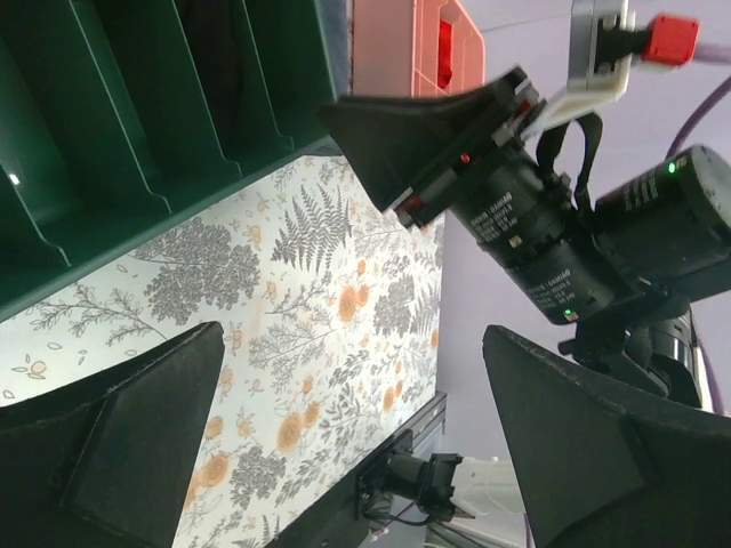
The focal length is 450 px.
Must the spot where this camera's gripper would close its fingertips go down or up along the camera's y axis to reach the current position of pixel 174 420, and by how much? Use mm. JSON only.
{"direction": "down", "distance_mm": 17}

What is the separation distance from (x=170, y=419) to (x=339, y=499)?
554 millimetres

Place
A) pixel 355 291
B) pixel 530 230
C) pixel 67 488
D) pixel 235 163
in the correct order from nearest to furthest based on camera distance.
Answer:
pixel 67 488 < pixel 530 230 < pixel 235 163 < pixel 355 291

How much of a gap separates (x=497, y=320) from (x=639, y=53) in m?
0.73

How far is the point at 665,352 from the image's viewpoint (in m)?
0.26

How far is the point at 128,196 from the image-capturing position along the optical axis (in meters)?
0.24

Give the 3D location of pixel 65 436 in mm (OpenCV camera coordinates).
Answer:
(-46, 25, 70)

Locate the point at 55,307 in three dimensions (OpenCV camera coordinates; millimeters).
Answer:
(-180, 18, 264)

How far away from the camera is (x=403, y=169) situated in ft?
0.88

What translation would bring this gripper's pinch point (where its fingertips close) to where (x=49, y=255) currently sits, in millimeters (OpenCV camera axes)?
(-131, -28, 42)

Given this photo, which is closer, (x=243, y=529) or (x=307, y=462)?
(x=243, y=529)

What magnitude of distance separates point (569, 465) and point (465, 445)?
94.3 cm

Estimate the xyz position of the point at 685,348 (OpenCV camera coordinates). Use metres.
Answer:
(0.198, 0.042, 0.265)

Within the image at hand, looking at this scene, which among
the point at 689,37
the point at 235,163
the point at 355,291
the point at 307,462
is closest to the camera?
the point at 689,37

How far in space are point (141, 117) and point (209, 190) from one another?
8.0cm

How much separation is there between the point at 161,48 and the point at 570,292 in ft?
0.90

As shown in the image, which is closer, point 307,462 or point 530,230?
point 530,230

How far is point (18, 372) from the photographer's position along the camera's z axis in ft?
0.82

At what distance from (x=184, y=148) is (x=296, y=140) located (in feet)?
0.28

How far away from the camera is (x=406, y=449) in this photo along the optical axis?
77.3cm

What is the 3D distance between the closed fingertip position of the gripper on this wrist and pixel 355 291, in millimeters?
438

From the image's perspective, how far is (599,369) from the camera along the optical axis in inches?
10.66

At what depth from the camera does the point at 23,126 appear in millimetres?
238

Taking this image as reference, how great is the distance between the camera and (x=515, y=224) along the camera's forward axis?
250 mm

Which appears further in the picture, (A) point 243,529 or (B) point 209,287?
(A) point 243,529

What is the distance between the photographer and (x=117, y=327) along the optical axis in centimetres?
29.9

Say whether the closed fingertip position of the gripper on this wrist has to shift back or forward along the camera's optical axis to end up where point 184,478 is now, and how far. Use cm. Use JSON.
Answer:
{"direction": "back", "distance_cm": 3.2}
